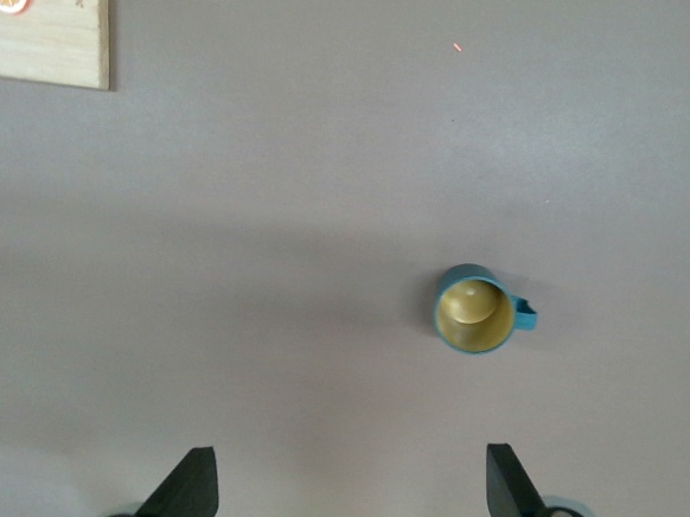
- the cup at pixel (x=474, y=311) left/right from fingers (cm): right: 12.4
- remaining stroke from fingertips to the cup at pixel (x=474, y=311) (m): 0.381
